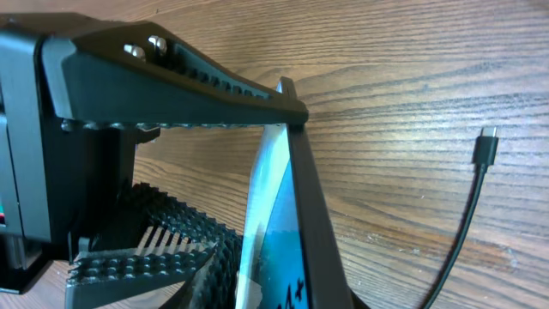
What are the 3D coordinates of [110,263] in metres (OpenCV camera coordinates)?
(-0.068, 0.046, 0.116)

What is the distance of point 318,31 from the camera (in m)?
0.28

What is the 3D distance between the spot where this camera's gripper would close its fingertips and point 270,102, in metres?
0.05

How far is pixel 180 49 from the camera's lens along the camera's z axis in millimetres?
110

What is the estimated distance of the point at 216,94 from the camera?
0.09 m

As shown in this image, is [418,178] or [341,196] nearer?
[418,178]

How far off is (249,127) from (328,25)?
13.1 cm

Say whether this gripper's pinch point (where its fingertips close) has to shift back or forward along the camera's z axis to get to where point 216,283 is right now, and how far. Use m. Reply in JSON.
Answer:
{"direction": "back", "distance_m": 0.030}

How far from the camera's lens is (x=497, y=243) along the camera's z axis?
0.19 meters

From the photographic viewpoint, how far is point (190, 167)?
34.2 centimetres

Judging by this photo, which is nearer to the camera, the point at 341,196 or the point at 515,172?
the point at 515,172

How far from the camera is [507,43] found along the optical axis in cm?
20.0

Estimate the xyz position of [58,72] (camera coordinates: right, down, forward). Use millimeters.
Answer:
(-53, -20, 68)

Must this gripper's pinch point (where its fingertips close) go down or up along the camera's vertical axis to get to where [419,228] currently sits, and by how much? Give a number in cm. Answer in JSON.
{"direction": "down", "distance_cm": 2.4}

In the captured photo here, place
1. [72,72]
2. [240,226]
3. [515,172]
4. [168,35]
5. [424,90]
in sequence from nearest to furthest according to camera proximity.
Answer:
1. [72,72]
2. [168,35]
3. [515,172]
4. [424,90]
5. [240,226]

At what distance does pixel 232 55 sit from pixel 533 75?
273 mm

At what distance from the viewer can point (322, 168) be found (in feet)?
0.85

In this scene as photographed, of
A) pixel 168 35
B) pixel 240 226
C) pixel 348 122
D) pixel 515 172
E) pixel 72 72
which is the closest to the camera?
pixel 72 72

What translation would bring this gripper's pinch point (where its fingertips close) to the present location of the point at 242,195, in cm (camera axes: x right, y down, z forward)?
(-3.2, 1.1, 20.6)

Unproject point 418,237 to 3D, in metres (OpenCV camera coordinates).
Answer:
(0.113, 0.065, 0.215)

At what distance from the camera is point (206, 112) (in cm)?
8.9

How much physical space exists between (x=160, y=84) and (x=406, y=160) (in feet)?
0.67

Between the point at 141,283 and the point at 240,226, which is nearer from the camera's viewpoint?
the point at 141,283

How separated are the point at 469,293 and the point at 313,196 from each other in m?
0.20

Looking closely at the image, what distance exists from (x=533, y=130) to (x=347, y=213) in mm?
142

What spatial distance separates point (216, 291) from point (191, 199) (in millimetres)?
287

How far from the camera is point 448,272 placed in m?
0.20
